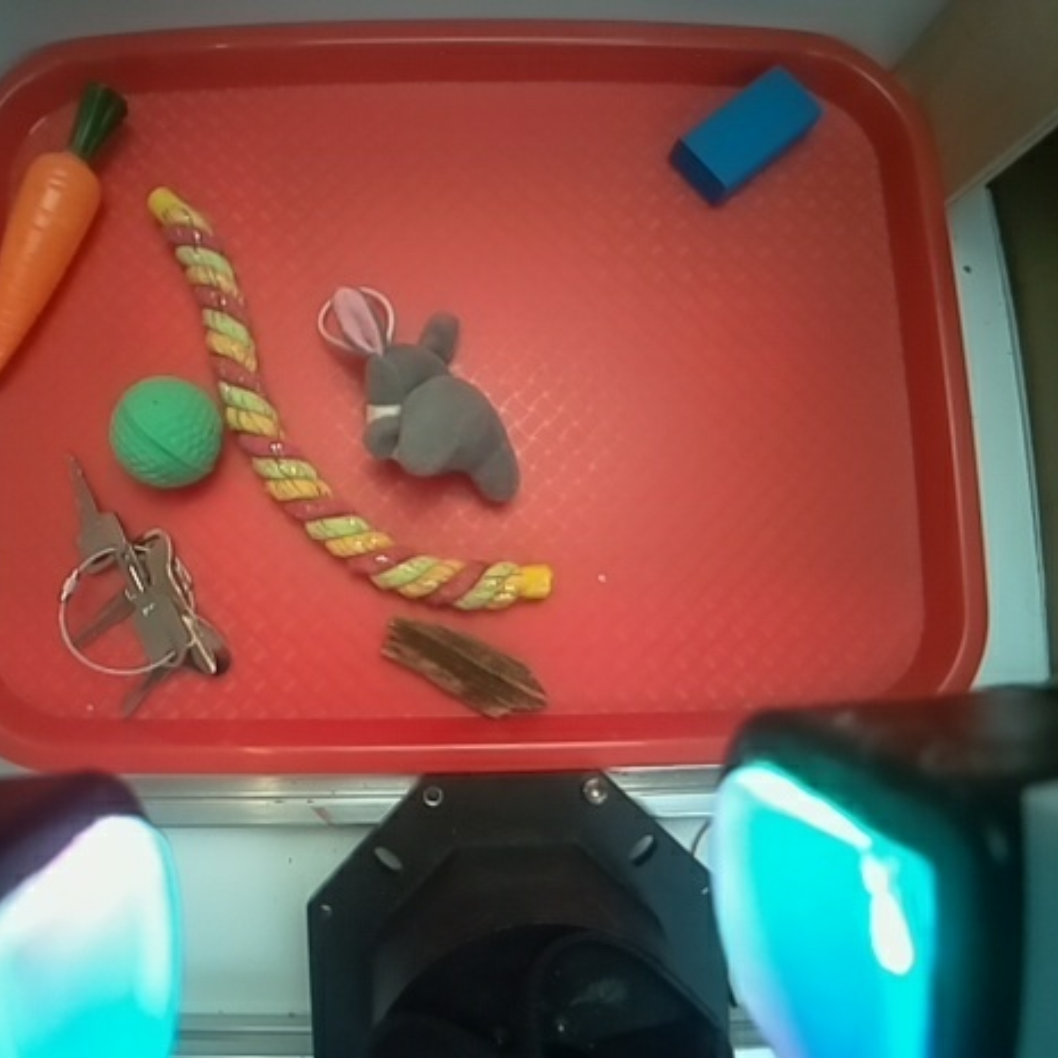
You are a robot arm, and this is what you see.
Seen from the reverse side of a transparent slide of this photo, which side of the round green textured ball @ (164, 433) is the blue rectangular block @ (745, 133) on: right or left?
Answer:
Left.
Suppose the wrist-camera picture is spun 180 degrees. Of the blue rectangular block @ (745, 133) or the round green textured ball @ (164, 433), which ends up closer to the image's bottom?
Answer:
The blue rectangular block.
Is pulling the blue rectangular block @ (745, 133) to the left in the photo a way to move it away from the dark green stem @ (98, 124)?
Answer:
No.
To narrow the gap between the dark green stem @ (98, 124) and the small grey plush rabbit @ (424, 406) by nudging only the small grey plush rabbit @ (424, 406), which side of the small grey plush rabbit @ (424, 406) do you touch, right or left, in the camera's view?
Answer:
Right.
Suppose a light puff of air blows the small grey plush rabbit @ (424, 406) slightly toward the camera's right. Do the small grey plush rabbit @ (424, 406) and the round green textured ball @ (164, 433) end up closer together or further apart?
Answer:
Further apart.
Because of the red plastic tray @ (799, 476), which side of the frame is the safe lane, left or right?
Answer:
Left.
